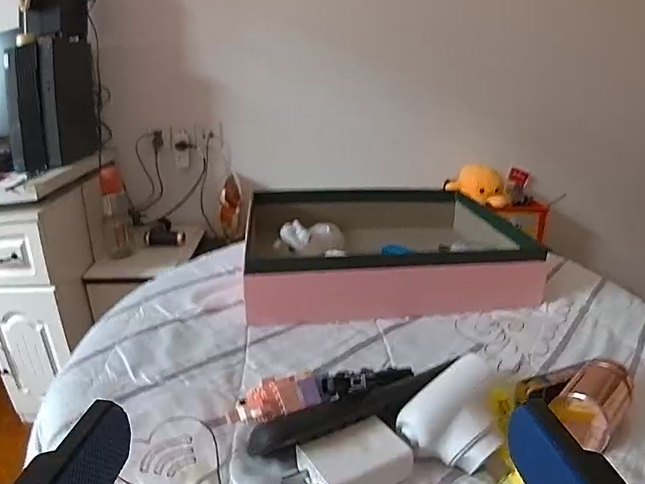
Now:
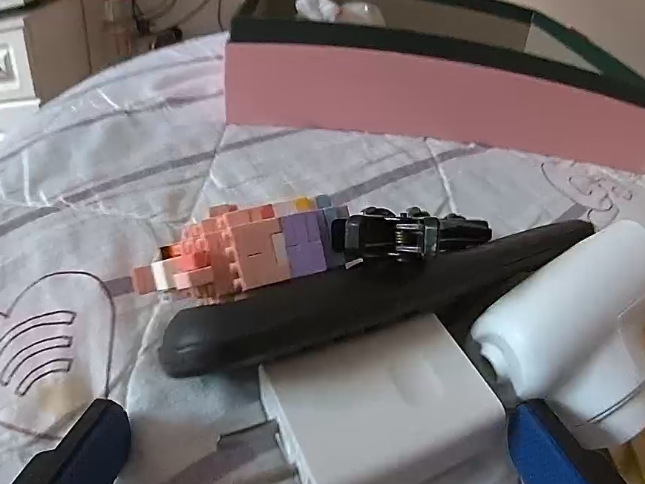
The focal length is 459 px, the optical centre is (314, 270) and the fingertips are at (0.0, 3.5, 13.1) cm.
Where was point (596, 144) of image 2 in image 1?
[497, 296]
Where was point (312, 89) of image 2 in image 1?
[300, 300]
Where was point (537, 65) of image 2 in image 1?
[448, 257]
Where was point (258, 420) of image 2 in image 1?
[298, 471]
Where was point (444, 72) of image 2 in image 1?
[385, 276]
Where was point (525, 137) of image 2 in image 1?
[444, 304]
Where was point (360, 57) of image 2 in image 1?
[329, 276]
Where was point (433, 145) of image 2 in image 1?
[381, 323]
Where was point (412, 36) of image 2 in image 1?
[362, 258]
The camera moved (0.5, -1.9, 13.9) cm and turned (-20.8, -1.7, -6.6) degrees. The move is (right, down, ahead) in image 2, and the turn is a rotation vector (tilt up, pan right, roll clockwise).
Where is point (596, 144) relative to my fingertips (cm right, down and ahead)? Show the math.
Match in image 1: (497, 296)
Lens distortion: too large to triangulate
Estimated depth ≈ 24.0 cm
Right of the camera ≈ 17.7 cm
Down from the camera ≈ -7.9 cm
Offset = (right, down, depth) − fingertips = (17.7, -7.9, 24.0) − (0.0, 3.5, 13.1) = (17.7, -11.4, 10.9) cm
Would the fingertips close on that exact spot? no
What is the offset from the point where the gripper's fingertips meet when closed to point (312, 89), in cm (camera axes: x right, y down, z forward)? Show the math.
Match in image 1: (300, 300)
Lens distortion: too large to triangulate
Estimated depth ≈ 22.3 cm
Right of the camera ≈ -0.1 cm
Down from the camera ≈ -9.3 cm
Offset = (right, down, depth) − fingertips = (-0.1, -9.3, 22.3) − (0.0, 3.5, 13.1) = (-0.1, -12.8, 9.2) cm
Would the fingertips close on that exact spot? no
